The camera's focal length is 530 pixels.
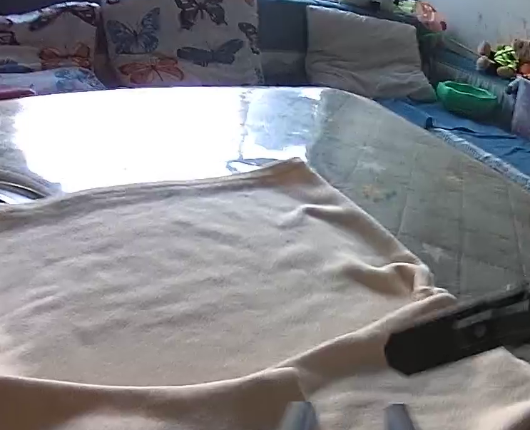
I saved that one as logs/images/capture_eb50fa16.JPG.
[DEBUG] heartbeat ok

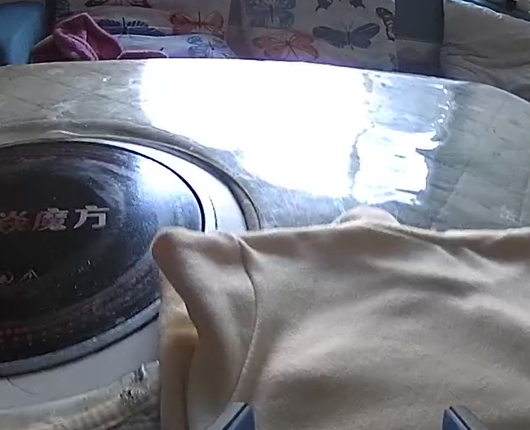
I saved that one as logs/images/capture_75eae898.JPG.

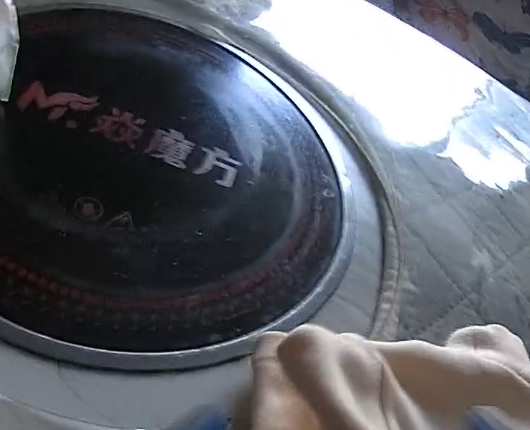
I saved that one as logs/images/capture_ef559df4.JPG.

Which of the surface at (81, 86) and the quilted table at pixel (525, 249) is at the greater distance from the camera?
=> quilted table at pixel (525, 249)
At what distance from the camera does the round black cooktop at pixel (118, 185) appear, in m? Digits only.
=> 0.223
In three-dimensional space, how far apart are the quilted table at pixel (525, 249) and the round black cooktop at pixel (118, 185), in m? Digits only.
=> 0.265
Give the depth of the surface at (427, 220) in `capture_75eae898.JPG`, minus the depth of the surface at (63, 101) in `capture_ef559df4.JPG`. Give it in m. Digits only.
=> 0.096
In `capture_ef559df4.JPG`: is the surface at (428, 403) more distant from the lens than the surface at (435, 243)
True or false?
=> False
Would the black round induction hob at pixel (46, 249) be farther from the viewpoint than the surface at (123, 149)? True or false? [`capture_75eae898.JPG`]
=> False
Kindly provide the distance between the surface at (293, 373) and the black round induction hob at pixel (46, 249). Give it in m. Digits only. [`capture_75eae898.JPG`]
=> 0.166
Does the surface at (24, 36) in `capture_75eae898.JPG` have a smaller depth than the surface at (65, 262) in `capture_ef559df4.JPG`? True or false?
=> False
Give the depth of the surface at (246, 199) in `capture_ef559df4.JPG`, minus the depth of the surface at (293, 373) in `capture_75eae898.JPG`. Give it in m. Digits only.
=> 0.068
